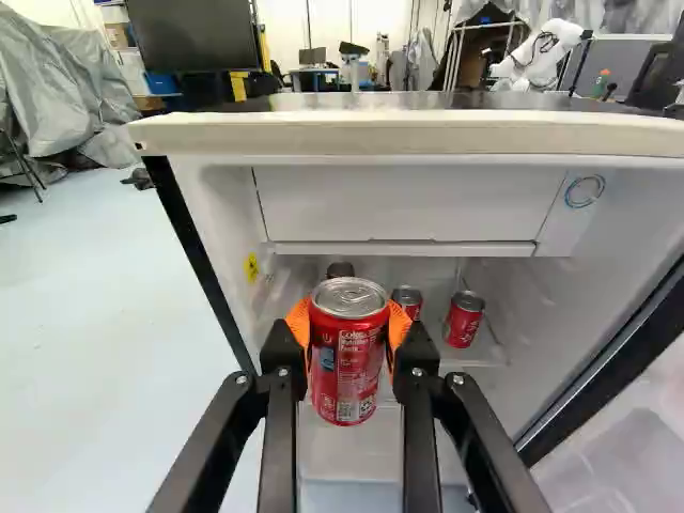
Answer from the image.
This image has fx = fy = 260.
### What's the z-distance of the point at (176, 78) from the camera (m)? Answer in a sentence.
I'd estimate 4.04 meters.

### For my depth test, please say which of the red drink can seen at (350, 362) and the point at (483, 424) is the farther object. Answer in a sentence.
My answer is the red drink can seen at (350, 362).

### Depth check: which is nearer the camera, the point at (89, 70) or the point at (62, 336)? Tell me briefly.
Looks like the point at (62, 336).

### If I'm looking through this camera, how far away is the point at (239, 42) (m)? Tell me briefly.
Somewhere near 2.93 meters.

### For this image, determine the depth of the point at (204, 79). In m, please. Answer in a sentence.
I'd estimate 3.35 meters.

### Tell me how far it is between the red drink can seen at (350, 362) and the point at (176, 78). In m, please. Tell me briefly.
Best guess: 5.71 meters.

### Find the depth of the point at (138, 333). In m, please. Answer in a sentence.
I'd estimate 1.03 meters.

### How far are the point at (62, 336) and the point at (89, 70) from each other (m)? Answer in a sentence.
It's about 3.23 meters.

